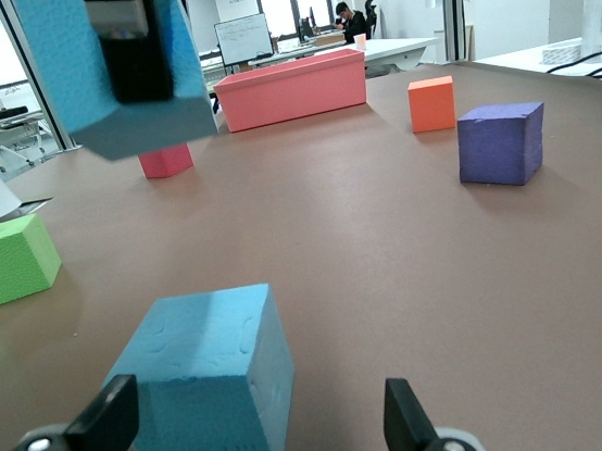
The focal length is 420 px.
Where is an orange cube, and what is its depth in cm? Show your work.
Location: (431, 96)
Edges: (429, 80), (435, 130)
Apparent size = √((435 - 429)² + (130 - 80)²) = 50 px
Actual size ≈ 7.0 cm
Distance = focal length · actual size / apparent size = 420 · 7.0 / 50 = 58.8 cm
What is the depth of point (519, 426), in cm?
17.5
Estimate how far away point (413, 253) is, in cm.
31.6
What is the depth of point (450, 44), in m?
1.164
